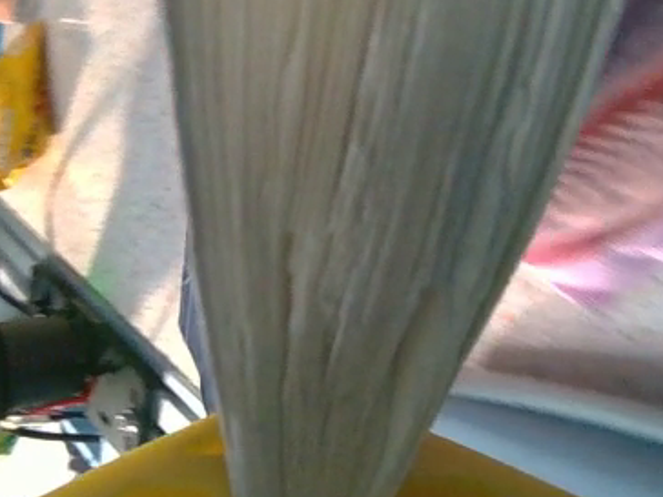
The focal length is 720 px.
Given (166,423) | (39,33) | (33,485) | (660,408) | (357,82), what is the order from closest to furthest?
1. (357,82)
2. (660,408)
3. (166,423)
4. (39,33)
5. (33,485)

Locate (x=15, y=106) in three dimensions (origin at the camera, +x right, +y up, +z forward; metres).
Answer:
(-0.239, 0.107, 0.517)

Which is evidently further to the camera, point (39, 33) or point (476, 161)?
point (39, 33)

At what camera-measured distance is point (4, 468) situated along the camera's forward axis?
0.693 metres

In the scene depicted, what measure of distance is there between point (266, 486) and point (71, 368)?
46.3 cm

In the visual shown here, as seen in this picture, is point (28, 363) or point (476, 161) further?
point (28, 363)

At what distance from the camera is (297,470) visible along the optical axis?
0.061m

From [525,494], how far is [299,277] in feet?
0.110

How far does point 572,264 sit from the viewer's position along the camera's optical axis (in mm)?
236

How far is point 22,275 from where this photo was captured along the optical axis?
2.035 feet

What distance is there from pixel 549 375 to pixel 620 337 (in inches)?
1.18

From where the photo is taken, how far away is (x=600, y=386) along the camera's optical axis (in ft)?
0.769

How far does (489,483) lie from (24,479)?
2.203ft

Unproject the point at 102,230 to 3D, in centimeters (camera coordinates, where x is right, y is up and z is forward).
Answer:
(-16.0, 1.3, 49.2)

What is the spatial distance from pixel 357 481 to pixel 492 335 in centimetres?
20.8

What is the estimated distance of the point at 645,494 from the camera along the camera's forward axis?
0.657ft

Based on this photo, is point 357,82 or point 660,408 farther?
point 660,408

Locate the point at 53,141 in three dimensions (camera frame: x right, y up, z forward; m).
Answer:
(-0.221, 0.085, 0.549)

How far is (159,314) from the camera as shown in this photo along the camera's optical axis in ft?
1.453

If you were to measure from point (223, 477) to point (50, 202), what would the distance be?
537 mm

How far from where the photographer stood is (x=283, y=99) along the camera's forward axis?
51 millimetres

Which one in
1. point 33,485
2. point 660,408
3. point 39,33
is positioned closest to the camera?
point 660,408

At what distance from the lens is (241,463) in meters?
0.061
